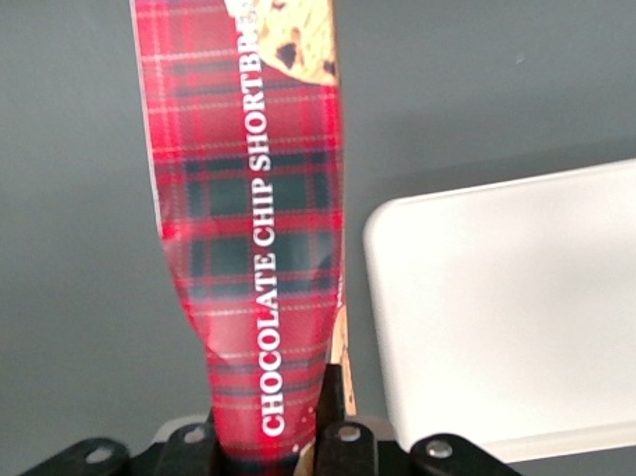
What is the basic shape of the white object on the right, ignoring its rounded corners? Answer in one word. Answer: Rectangular
Where along the depth axis is the red cookie box seen at (248, 220), counting from the camera? A rough figure will do. Don't use digits. Answer: Four inches
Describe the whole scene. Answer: A red tartan package labelled as chocolate chip shortbread is at the robot's black gripper, at the bottom of the view. To the right is a plain white object with rounded corners, possibly a tray or lid. Both are seen against a plain grey surface.
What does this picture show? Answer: It shows a red plaid shortbread package at a black robot gripper, with a white, round-cornered object beside it on a grey surface.
